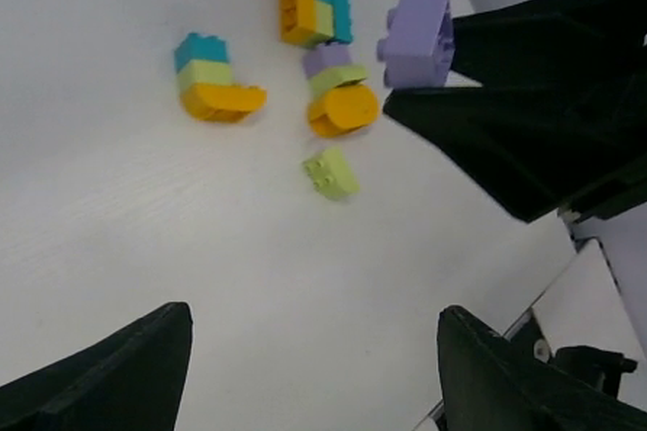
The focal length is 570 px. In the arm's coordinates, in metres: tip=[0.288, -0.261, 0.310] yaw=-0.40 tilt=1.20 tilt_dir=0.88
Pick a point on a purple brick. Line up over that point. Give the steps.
Purple brick: pixel (418, 47)
Spot straight below the gripper: (64, 352)
Offset right in the picture ≈ 0.055 m
Offset up in the picture ≈ 0.106 m
Picture right, in the arm's axes = (cos(yaw), sin(yaw)) = (cos(-0.40), sin(-0.40)) = (0.921, -0.389)
Picture up, in the arm's axes = (-sin(yaw), cos(yaw)) = (0.389, 0.921)
Move = offset right × picture right + offset up × picture up = 0.055 × (0.921, -0.389) + 0.106 × (0.389, 0.921) = (0.092, 0.076) m
Target = tip + move = (0.288, -0.261) + (0.092, 0.076) = (0.380, -0.185) m
Length of the move = √(0.092² + 0.076²) = 0.119 m
Lined up to begin with (within 0.02 m)? 0.119 ≥ 0.02, so no
